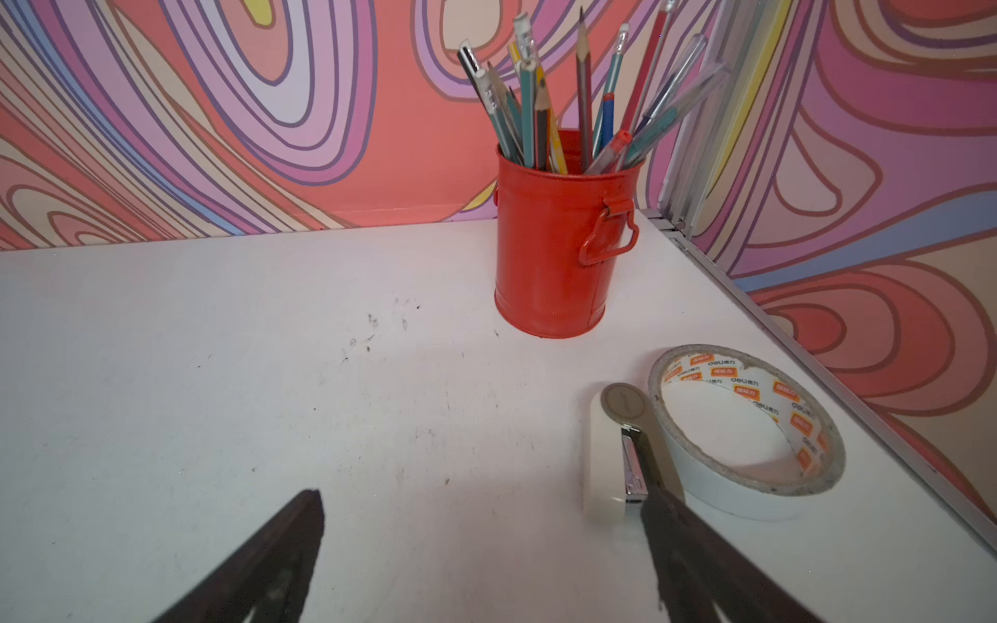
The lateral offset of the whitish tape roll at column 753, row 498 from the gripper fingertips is 12.9 cm to the right.
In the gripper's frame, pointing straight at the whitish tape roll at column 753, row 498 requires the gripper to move down.
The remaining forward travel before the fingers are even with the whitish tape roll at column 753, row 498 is 4.4 cm.
